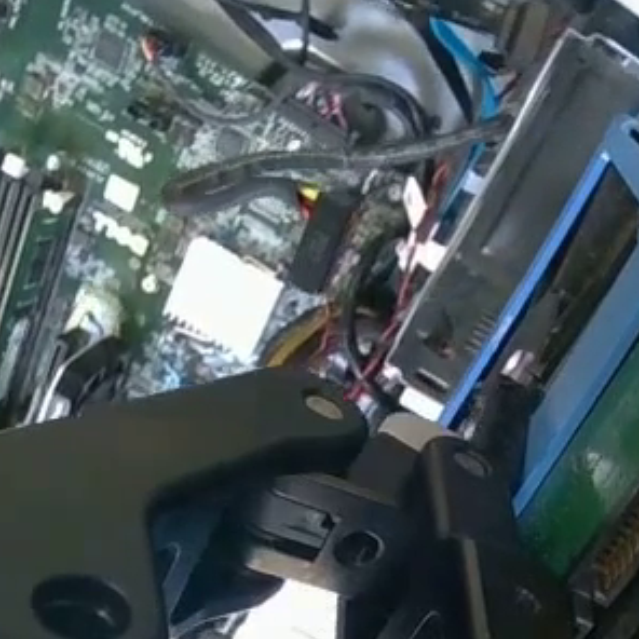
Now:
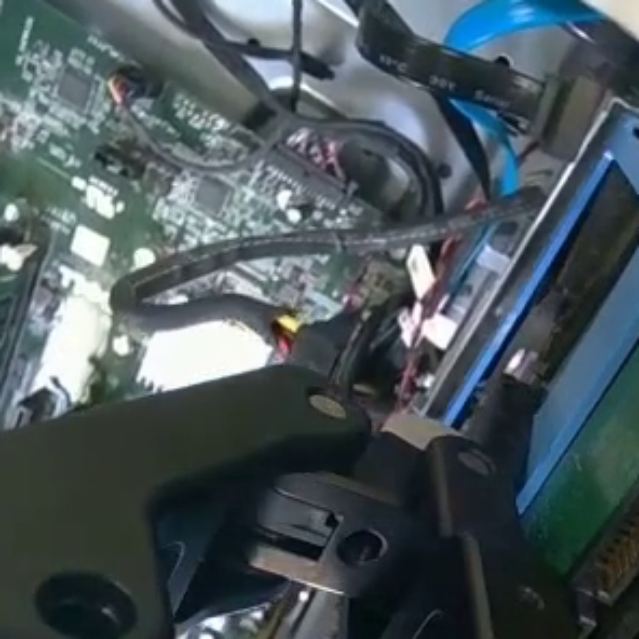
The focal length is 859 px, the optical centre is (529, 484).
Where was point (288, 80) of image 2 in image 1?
[297, 43]
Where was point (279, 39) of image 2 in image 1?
[289, 4]
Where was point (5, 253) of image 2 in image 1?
[48, 197]
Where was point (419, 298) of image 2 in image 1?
[414, 227]
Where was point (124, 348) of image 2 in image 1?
[151, 287]
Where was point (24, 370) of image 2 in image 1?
[61, 308]
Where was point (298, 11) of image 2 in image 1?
out of view
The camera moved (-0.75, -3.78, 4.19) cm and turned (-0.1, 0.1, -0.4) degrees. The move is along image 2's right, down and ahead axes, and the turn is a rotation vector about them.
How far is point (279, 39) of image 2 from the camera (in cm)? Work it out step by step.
Match in image 1: (289, 4)
Lens distortion: too large to triangulate
Estimated depth ≈ 31.4 cm
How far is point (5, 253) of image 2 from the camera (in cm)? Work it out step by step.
Match in image 1: (48, 197)
Lens distortion: too large to triangulate
Estimated depth ≈ 32.7 cm
